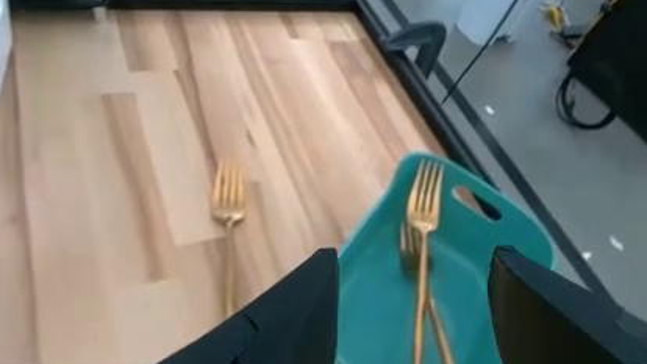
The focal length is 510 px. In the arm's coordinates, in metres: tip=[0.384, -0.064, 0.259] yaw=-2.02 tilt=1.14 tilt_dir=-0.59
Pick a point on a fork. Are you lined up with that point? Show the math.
Fork: pixel (425, 192)
Where the gripper would land if lowered straight down: below the picture
Gap right in the picture ≈ 0.097 m
Gap up in the picture ≈ 0.224 m
Picture right, in the arm's axes = (cos(yaw), sin(yaw)) = (cos(-2.02), sin(-2.02)) = (-0.434, -0.901)
Picture up, in the arm's axes = (-sin(yaw), cos(yaw)) = (0.901, -0.434)
Move = gap right · picture right + gap up · picture up = 0.097 · (-0.434, -0.901) + 0.224 · (0.901, -0.434) = (0.160, -0.185) m
New position = tip + move = (0.384, -0.064) + (0.160, -0.185) = (0.544, -0.249) m
Distance to move = √(0.160² + (-0.185)²) = 0.245 m
Lined up (within 0.02 m)? 0.245 ≥ 0.02, so no
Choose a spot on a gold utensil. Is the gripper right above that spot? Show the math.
Gold utensil: pixel (408, 233)
Where the gripper would land if lowered straight down: below the picture
Gap right in the picture ≈ 0.095 m
Gap up in the picture ≈ 0.211 m
Picture right, in the arm's axes = (cos(yaw), sin(yaw)) = (cos(-2.02), sin(-2.02)) = (-0.434, -0.901)
Picture up, in the arm's axes = (-sin(yaw), cos(yaw)) = (0.901, -0.434)
Move = gap right · picture right + gap up · picture up = 0.095 · (-0.434, -0.901) + 0.211 · (0.901, -0.434) = (0.149, -0.177) m
New position = tip + move = (0.384, -0.064) + (0.149, -0.177) = (0.533, -0.241) m
Distance to move = √(0.149² + (-0.177)²) = 0.231 m
Lined up (within 0.02 m)? 0.231 ≥ 0.02, so no
